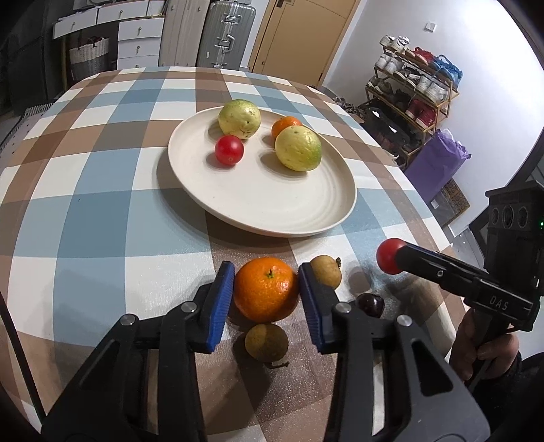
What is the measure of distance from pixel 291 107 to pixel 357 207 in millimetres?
254

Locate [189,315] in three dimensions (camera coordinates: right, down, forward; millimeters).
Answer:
(-30, 41, 72)

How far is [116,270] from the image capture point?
115 mm

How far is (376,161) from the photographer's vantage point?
1.146ft

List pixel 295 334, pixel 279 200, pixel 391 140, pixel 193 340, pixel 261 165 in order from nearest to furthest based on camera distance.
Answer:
pixel 193 340 < pixel 295 334 < pixel 279 200 < pixel 261 165 < pixel 391 140

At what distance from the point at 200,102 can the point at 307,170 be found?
0.21 m

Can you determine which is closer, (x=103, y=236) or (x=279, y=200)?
(x=103, y=236)

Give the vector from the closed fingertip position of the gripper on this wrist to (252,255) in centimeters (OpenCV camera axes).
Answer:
(-1.0, -0.3, 2.8)

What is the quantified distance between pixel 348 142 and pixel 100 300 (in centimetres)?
41.4

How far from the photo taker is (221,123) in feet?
0.71

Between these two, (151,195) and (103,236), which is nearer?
(103,236)

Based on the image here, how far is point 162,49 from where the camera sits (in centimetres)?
104.1

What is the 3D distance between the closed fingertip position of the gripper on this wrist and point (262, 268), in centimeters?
1.4

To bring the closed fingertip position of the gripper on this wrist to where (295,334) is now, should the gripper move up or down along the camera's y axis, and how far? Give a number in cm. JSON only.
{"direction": "down", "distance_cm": 4.9}

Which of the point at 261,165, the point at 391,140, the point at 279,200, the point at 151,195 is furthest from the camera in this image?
the point at 391,140

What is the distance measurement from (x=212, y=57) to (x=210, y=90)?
4.446 feet

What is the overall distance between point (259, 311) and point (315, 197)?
0.14m

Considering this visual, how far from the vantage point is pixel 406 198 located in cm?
30.3

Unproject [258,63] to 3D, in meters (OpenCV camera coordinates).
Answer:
(-0.084, -1.615, 1.832)

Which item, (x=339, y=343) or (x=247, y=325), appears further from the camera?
(x=247, y=325)

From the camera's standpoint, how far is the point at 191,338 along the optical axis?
0.06 m

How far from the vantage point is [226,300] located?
9.6cm

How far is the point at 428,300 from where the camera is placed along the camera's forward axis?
0.18m

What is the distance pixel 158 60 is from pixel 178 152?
5.304ft

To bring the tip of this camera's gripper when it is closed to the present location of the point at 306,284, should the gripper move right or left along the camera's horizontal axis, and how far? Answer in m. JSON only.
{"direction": "right", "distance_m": 0.021}

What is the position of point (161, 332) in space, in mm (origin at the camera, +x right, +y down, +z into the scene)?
(-38, 43, 61)

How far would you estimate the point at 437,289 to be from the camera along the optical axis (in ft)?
0.64
